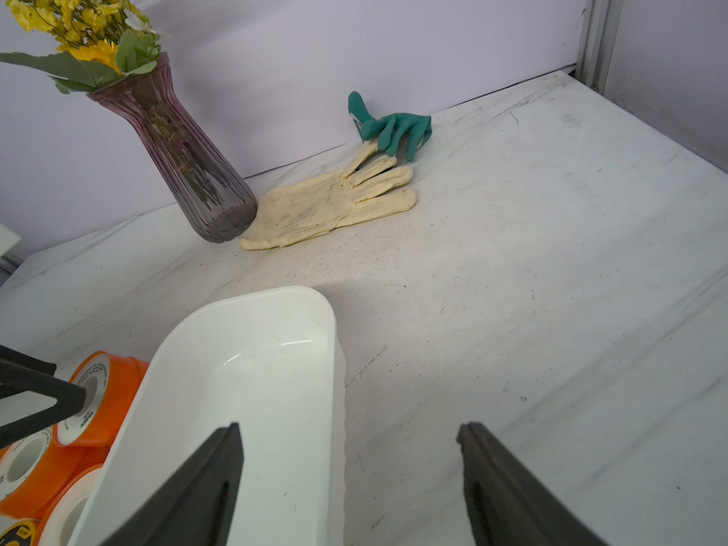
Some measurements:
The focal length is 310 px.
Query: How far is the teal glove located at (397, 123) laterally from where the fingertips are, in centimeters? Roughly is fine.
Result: right 7 centimeters
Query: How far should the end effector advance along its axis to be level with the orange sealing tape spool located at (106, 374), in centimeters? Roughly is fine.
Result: around 13 centimeters
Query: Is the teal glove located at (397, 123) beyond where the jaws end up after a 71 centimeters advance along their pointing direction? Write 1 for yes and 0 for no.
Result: 0
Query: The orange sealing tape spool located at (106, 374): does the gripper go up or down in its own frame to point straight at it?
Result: down
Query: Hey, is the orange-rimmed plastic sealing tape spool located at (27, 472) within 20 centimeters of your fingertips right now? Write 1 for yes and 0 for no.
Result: 0
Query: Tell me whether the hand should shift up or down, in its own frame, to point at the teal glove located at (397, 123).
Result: up
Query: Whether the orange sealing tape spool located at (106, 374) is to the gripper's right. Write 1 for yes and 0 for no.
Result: 0
